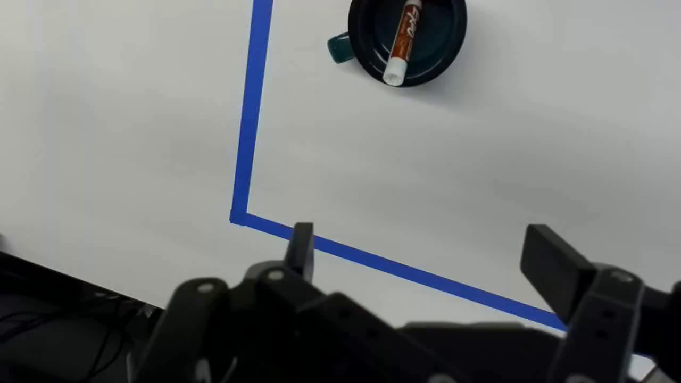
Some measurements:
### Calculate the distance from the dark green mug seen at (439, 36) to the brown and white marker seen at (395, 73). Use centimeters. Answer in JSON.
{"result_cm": 9.7}

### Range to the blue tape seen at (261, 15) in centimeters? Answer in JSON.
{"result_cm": 45.1}

